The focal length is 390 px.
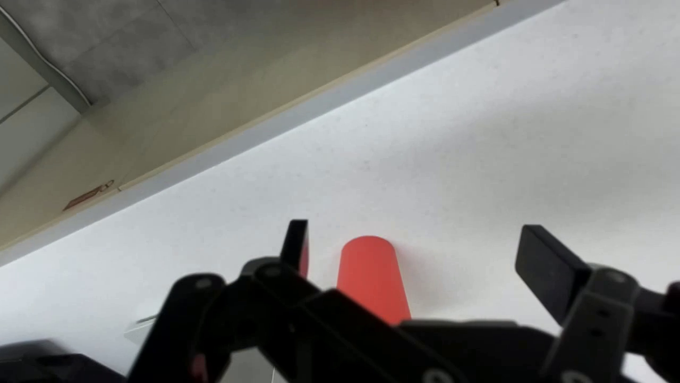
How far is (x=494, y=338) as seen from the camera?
0.092m

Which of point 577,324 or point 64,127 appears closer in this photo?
point 577,324

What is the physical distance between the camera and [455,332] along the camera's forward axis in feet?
0.307

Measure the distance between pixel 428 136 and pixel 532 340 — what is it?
0.261 m

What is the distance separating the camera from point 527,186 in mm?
370

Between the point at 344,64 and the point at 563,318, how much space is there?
365 mm

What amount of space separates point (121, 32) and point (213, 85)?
780mm

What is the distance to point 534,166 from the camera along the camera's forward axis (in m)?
0.355

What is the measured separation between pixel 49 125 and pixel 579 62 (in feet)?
4.524

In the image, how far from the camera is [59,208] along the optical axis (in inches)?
22.66

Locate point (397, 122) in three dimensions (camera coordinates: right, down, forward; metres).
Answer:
(0.047, -0.060, 0.329)

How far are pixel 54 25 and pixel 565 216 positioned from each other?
4.870ft

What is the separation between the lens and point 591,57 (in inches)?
11.46

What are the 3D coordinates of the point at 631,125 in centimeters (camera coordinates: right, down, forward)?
(24.3, -5.7, 32.7)

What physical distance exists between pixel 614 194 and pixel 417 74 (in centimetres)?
23.5

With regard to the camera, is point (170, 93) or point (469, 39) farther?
point (170, 93)

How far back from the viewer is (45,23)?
3.950 feet

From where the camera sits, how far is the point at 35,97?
46.06 inches

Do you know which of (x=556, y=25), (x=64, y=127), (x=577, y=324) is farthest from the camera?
(x=64, y=127)

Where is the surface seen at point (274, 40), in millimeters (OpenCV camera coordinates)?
(-125, -286, 727)

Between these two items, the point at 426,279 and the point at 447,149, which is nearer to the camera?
the point at 447,149

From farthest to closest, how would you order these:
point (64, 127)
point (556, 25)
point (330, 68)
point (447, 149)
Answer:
1. point (64, 127)
2. point (330, 68)
3. point (447, 149)
4. point (556, 25)

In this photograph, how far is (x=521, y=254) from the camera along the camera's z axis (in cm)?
15.8
